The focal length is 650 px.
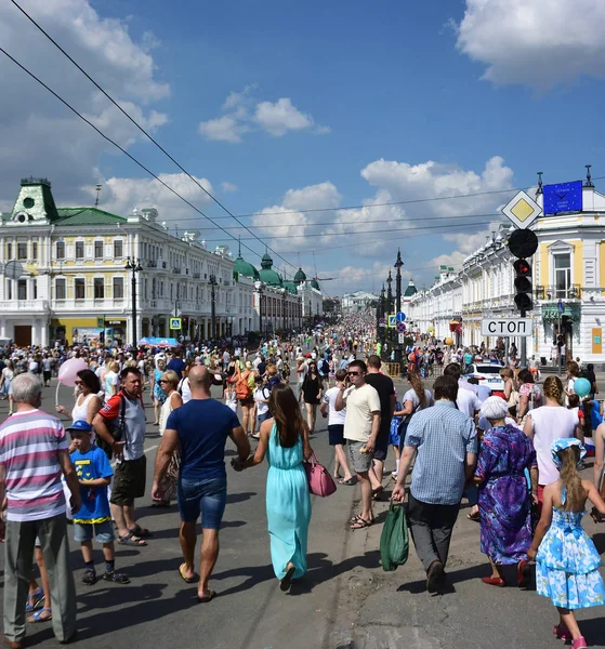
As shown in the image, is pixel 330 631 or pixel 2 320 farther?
pixel 2 320

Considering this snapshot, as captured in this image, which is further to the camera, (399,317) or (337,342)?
(337,342)

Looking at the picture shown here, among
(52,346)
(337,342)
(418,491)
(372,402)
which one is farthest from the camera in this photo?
(337,342)

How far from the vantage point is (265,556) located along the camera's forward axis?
643 centimetres

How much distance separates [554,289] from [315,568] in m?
34.0

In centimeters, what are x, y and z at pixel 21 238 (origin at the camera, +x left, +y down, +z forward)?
(2446, -748, 5647)

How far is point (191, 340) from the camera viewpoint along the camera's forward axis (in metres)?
63.0

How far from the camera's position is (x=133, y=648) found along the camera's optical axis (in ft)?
14.7

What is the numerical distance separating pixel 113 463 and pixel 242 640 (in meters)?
4.52

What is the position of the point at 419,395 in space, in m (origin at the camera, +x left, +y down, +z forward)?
(-1.55, 0.94, 8.59)

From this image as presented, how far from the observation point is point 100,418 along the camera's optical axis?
666 centimetres

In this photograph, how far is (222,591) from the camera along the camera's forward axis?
5.52 meters

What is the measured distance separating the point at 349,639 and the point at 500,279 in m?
43.0

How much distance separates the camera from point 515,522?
17.3 feet

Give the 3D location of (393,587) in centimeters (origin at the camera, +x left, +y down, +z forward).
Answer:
(-78, 225, 555)

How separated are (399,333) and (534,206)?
2340 centimetres

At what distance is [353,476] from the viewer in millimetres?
10047

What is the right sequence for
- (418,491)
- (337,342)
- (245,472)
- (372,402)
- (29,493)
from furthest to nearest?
(337,342) → (245,472) → (372,402) → (418,491) → (29,493)

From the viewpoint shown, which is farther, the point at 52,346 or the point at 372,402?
the point at 52,346

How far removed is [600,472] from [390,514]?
2.18 meters

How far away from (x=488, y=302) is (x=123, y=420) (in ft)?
146

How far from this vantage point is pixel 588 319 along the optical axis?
35625 millimetres

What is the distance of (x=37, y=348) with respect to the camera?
127ft
